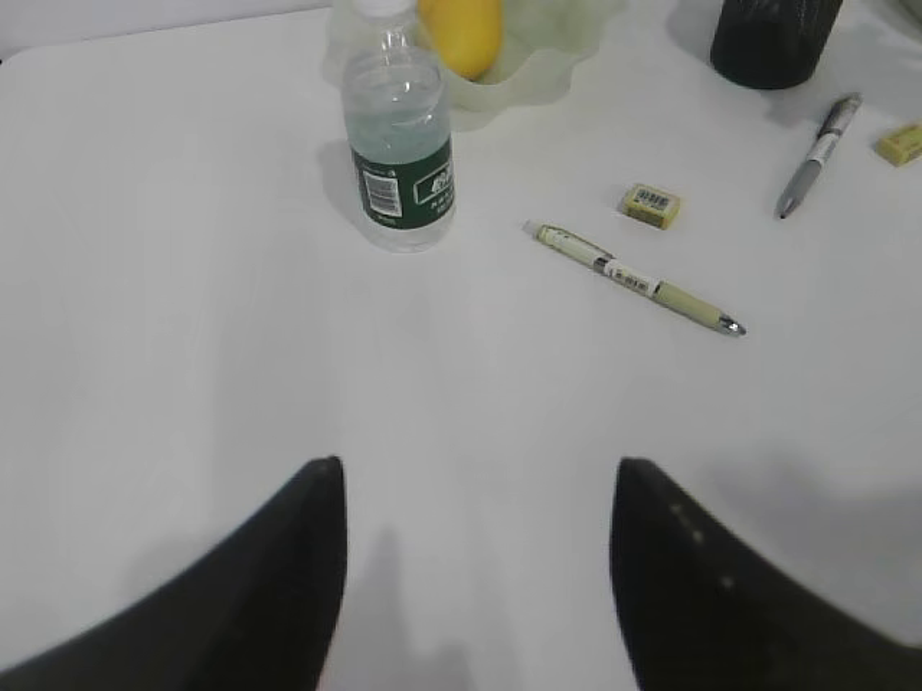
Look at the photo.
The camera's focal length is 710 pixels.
Prompt: With image x growing to the right, if the target is the bottle @ [395, 97] and the gripper is at the yellow eraser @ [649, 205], is the error (target x minus gripper x) negative or positive?
Response: negative

Prompt: If this photo were flipped left to right, would the yellow eraser appear to the right or left of the bottle @ [395, 97]?
Response: left

